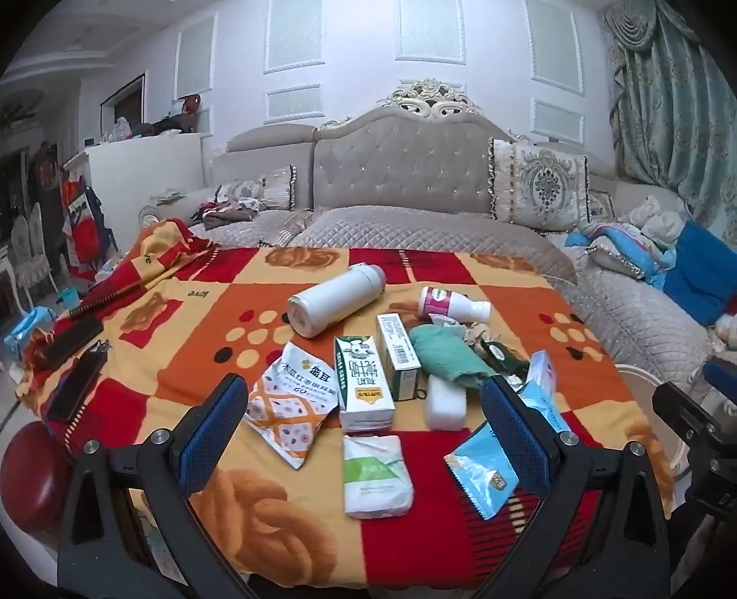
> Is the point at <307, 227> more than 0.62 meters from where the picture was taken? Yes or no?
Yes
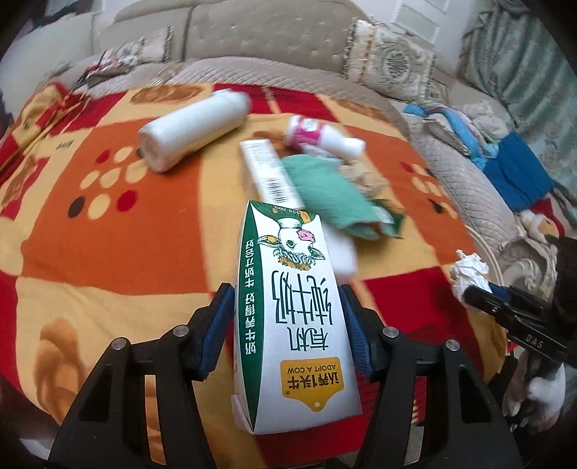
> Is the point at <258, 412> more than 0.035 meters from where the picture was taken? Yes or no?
Yes
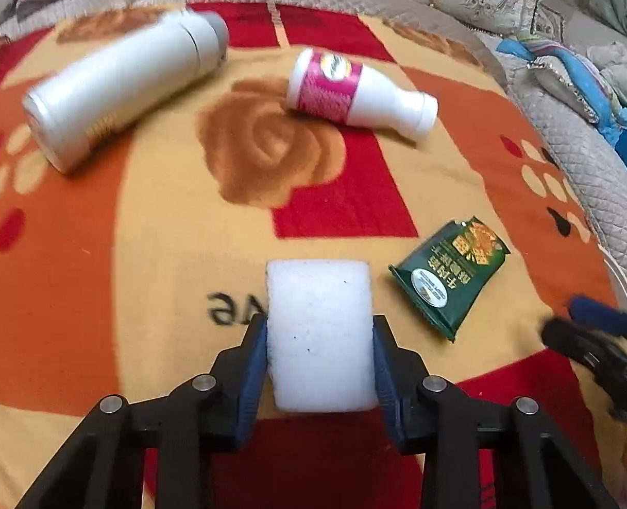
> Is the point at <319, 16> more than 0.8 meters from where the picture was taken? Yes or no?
No
